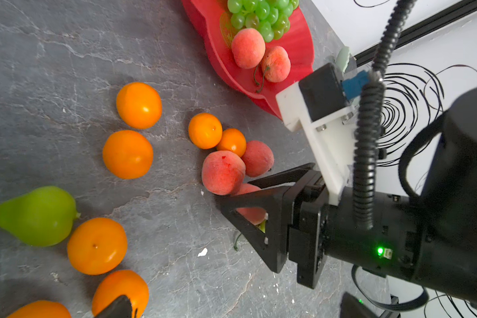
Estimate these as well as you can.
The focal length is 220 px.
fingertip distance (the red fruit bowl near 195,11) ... 0.21 metres
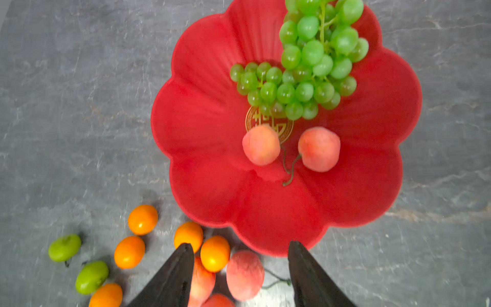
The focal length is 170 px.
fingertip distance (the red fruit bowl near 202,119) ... 0.16 metres
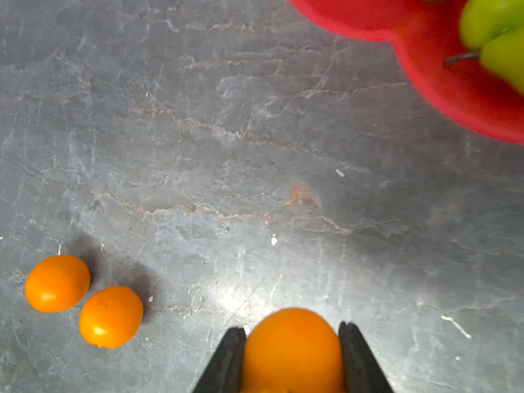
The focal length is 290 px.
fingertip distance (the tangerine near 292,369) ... 0.02 metres
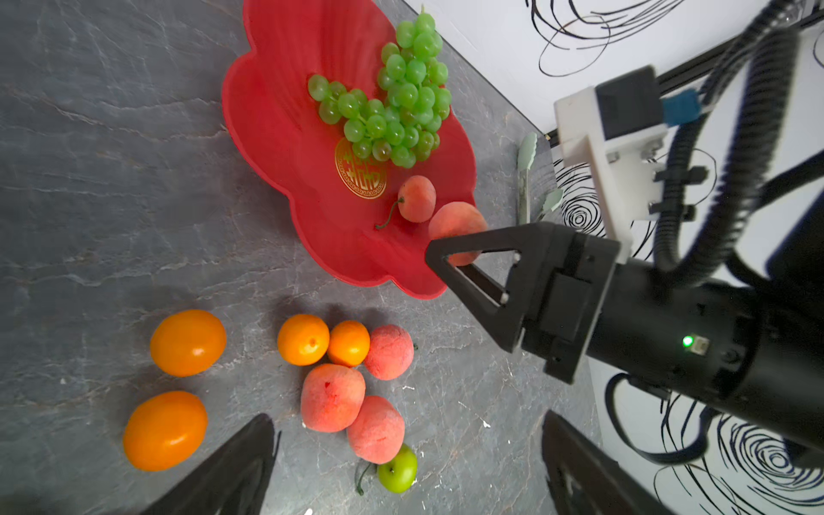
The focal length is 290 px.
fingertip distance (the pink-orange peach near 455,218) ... 0.13 metres
